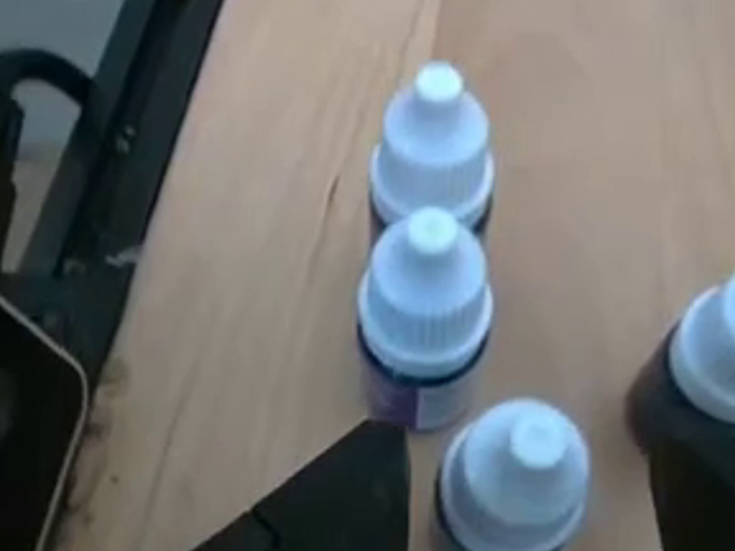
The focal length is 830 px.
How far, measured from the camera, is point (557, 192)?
152 millimetres

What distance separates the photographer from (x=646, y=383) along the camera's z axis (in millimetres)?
124

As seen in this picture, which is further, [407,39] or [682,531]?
[407,39]

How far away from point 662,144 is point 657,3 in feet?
0.122

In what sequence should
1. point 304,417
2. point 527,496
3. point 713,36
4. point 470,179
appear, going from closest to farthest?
1. point 527,496
2. point 470,179
3. point 304,417
4. point 713,36

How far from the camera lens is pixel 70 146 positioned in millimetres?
162

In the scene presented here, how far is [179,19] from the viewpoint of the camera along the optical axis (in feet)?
0.585

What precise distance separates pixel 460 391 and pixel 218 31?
0.094m

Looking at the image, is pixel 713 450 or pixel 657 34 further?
pixel 657 34

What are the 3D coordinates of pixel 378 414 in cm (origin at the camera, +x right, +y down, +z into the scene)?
(0.2, 2.2, 13.1)

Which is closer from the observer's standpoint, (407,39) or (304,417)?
(304,417)

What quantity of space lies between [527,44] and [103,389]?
10.4cm

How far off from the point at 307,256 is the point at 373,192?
0.098ft

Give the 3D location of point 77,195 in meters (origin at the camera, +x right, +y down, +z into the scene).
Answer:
(-0.052, -0.014, 0.156)

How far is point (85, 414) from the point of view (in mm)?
127

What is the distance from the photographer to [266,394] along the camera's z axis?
136 millimetres

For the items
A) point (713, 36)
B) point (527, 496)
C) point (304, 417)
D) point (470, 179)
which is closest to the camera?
point (527, 496)

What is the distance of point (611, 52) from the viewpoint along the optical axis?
0.549ft

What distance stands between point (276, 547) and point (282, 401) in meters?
0.067

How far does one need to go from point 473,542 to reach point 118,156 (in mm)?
104

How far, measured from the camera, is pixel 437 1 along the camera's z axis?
0.175 meters

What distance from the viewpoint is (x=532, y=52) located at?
16.8 cm

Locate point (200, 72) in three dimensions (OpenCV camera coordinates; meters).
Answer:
(-0.033, -0.040, 0.170)
